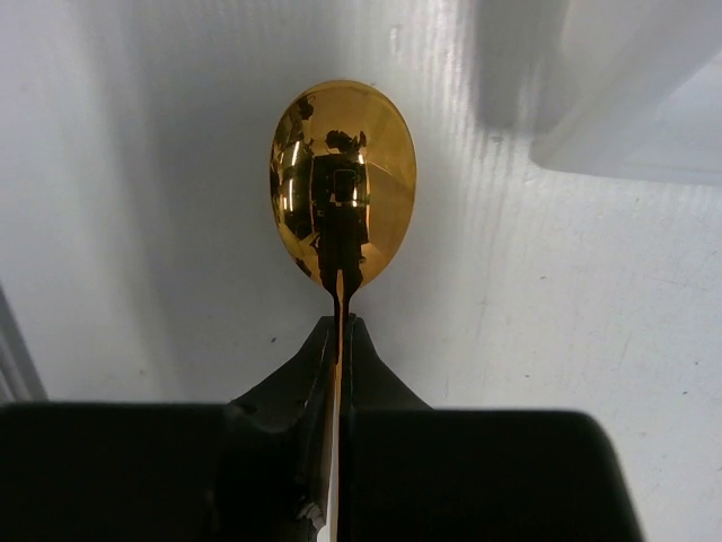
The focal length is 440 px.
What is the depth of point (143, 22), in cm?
11.3
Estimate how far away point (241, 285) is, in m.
0.15
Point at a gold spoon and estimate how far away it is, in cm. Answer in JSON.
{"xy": [342, 149], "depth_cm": 11.4}
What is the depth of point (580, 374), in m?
0.16
